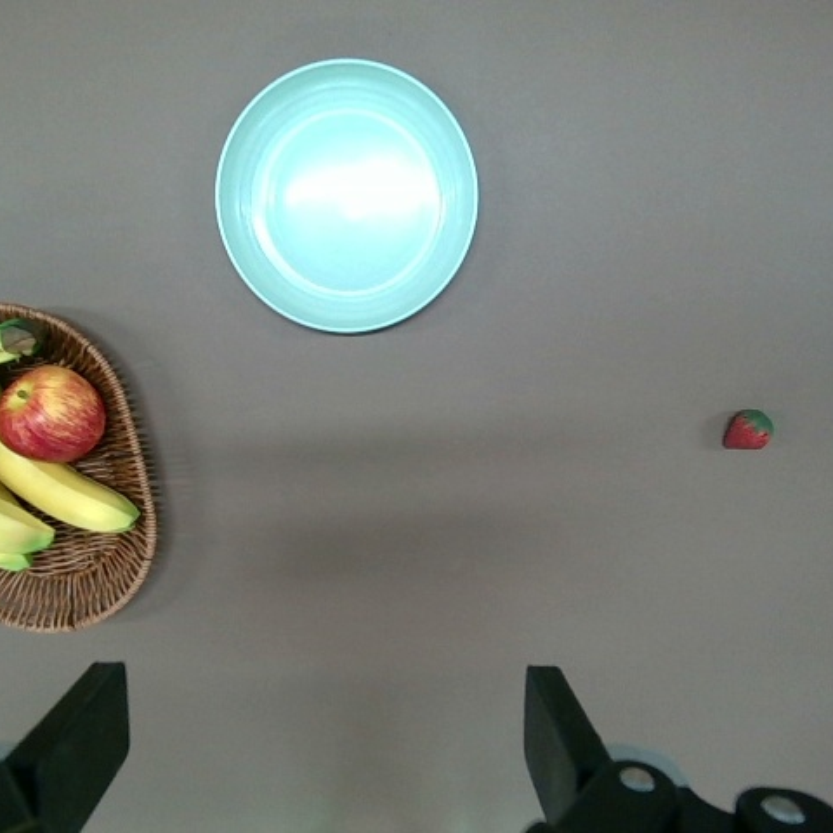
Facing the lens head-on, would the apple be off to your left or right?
Right.
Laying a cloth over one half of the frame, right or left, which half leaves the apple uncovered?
Right.
